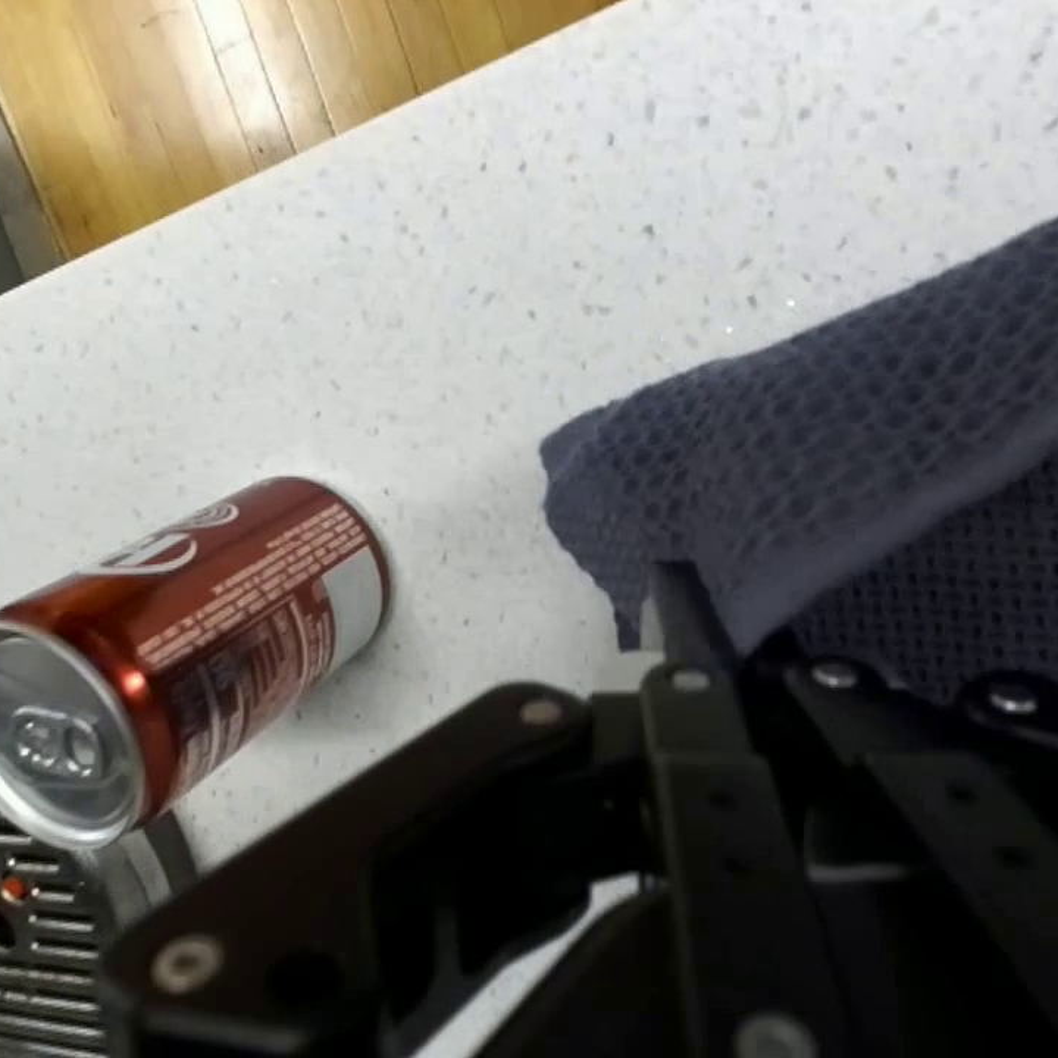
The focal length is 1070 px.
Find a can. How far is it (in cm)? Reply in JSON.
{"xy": [191, 648], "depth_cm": 23.2}
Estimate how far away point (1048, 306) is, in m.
0.168
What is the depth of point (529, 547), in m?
0.283
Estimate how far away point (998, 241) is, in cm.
21.4
